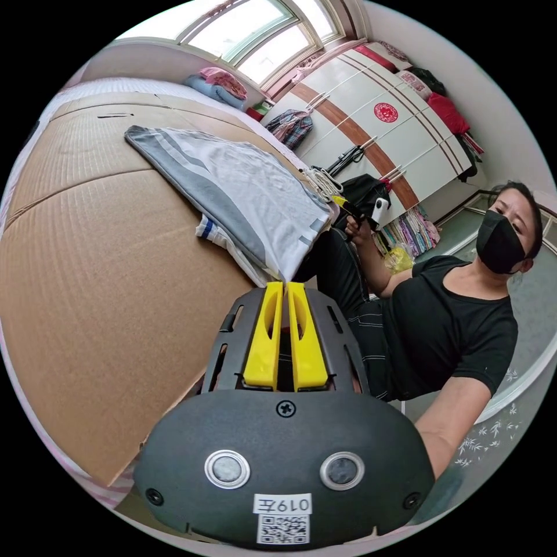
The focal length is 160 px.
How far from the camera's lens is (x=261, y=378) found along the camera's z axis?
2.46 inches

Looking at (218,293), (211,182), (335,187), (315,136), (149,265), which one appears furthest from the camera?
(315,136)

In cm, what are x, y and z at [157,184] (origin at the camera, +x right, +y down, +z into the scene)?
(-16.7, -13.3, 16.0)

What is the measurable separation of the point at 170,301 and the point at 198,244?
0.08m

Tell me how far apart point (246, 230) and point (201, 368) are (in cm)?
17.9

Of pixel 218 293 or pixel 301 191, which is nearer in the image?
pixel 218 293

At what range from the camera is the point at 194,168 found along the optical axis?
0.726 ft

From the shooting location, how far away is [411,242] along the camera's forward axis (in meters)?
1.89

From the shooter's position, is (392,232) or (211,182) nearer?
(211,182)

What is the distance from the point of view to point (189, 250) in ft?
0.54

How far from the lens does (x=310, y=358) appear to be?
7.0 cm

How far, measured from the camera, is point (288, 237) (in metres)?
0.33

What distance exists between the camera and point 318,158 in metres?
1.88

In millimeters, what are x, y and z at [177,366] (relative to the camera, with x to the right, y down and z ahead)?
(-83, 67, 106)

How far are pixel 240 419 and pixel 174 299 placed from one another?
0.12m

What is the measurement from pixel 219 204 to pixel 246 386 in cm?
23.1

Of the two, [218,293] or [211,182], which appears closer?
[218,293]

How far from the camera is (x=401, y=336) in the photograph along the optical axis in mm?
345

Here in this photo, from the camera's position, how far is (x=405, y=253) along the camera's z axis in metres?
1.79

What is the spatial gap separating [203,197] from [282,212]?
0.21 meters

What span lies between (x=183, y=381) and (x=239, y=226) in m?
0.19

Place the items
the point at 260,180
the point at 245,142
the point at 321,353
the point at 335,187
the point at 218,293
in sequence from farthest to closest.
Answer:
the point at 335,187 > the point at 245,142 > the point at 260,180 > the point at 218,293 > the point at 321,353

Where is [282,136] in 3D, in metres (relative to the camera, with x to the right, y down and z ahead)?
(0.024, -1.966, 1.692)
